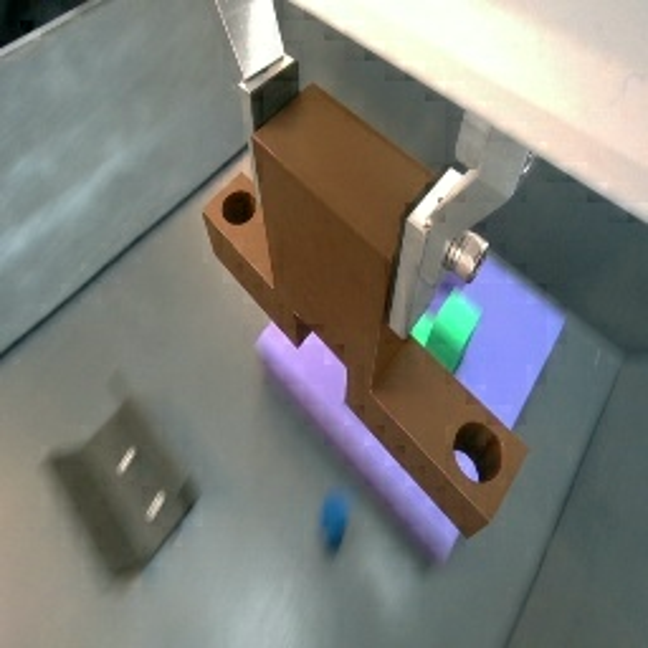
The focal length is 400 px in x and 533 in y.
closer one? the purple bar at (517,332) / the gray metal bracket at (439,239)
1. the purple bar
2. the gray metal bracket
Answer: 2
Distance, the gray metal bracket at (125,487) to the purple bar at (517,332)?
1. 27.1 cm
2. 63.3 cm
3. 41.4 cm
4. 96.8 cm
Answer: 3
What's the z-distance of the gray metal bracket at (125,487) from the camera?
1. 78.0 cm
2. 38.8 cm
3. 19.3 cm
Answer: 2
